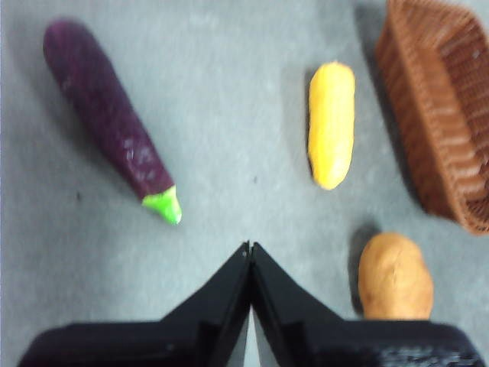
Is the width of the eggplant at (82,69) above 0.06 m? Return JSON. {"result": false}
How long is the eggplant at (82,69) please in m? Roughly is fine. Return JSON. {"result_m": 0.15}
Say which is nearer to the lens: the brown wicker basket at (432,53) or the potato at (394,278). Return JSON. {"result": "potato"}
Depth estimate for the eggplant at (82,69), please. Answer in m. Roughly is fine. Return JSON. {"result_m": 0.24}
